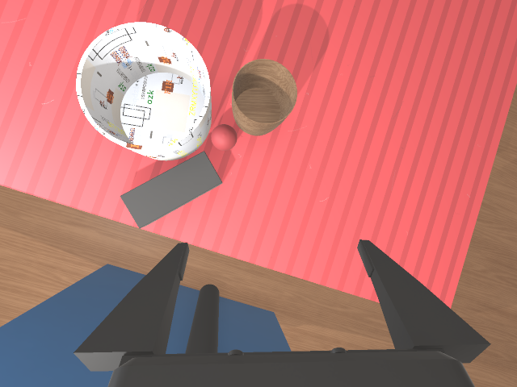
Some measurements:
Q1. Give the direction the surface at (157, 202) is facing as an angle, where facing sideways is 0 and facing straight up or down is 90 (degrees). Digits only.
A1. 90

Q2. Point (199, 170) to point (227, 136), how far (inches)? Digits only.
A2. 2.2

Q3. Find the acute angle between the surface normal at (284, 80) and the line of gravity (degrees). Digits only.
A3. 89

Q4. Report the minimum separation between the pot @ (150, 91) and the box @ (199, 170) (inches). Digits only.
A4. 0.3

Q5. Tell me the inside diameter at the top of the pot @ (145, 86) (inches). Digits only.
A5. 4.6

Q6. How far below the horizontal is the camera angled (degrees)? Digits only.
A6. 82

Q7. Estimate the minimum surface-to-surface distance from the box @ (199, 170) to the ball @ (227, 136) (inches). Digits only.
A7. 0.6

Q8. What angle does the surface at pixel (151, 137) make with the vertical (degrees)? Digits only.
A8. 90

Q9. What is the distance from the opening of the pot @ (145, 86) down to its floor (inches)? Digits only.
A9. 3.8

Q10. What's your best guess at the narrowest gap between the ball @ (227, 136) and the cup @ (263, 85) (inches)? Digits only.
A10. 0.3

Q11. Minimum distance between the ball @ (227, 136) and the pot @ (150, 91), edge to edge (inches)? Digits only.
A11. 0.2

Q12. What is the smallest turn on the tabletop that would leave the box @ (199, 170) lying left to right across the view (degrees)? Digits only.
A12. 30

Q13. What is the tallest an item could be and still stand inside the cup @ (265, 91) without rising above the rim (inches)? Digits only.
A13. 2.9

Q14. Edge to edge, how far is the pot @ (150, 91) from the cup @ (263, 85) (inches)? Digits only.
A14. 0.9

